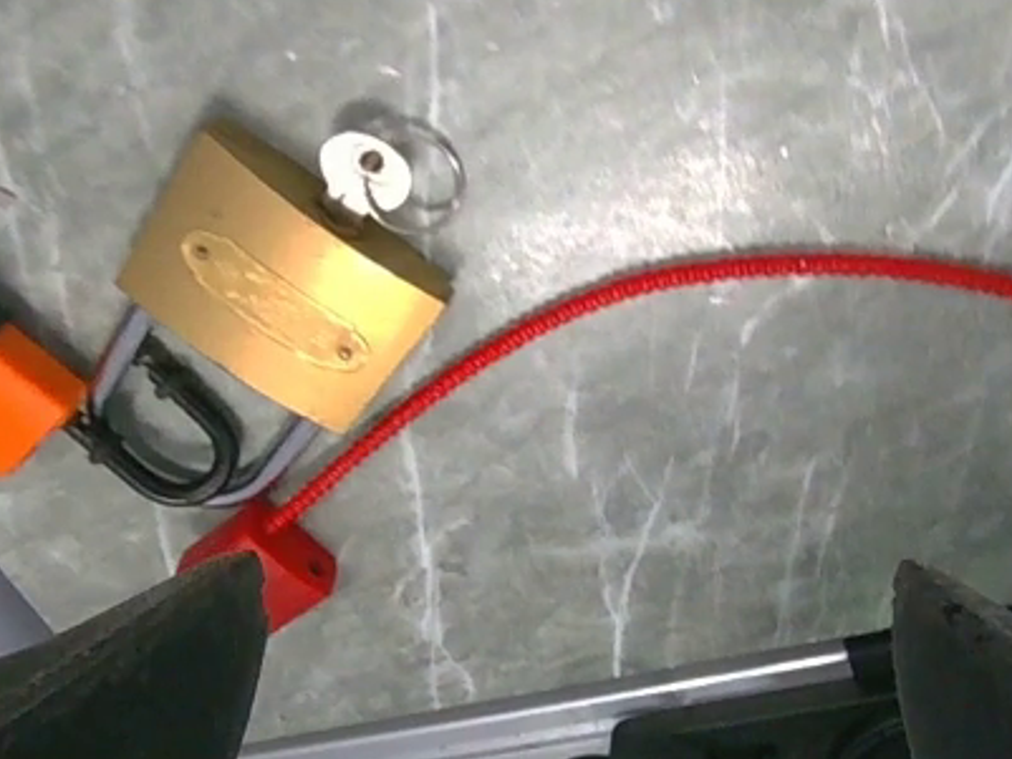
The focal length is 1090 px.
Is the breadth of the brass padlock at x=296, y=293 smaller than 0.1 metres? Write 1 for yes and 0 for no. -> 1
